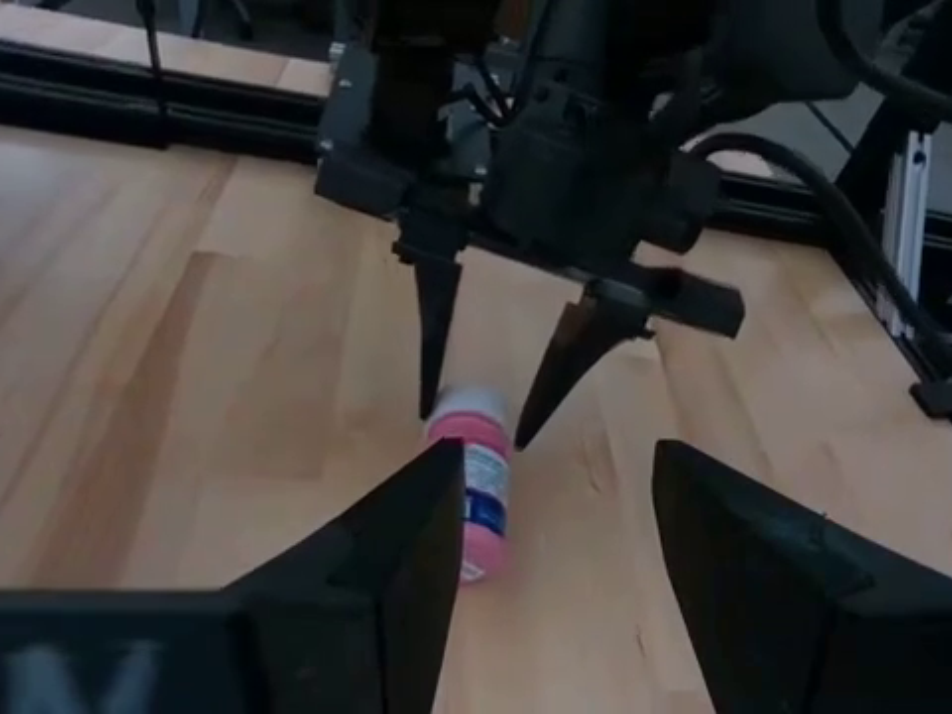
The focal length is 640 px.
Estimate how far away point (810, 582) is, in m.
0.062
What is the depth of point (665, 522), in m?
0.099
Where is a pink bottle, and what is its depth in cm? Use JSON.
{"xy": [471, 417], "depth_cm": 27.5}
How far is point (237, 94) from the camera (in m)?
0.468
